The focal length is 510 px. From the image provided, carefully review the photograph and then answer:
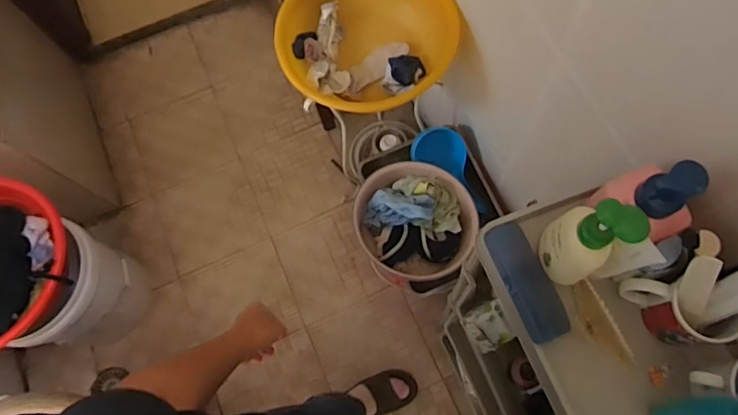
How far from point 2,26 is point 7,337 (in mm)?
931

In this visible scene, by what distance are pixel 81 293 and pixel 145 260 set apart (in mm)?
389

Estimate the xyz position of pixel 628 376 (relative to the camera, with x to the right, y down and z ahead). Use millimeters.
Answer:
(301, 195, 578)

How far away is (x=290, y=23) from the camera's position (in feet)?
3.454

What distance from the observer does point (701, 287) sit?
0.509 m

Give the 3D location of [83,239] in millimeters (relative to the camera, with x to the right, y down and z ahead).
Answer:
(-702, 78, 1286)

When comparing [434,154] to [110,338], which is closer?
[434,154]

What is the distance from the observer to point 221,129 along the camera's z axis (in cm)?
178.0

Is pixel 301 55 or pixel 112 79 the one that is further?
pixel 112 79

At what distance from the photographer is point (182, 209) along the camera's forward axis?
1732 mm

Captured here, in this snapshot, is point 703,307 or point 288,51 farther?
point 288,51

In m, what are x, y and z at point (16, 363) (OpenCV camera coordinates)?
(-1.043, 0.461, 1.566)

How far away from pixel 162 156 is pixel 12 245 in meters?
0.672

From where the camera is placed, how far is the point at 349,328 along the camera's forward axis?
154.1cm

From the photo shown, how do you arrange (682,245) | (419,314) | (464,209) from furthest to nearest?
(419,314) → (464,209) → (682,245)

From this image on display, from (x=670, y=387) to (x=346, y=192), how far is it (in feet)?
3.921

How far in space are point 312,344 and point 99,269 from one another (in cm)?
61.2

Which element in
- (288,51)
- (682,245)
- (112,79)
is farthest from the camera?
(112,79)

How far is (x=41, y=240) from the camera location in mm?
1244

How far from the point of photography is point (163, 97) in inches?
72.55

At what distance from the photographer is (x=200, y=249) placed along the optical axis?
167.5 centimetres

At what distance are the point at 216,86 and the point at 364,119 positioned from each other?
0.561 metres

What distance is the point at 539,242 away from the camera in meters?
0.636
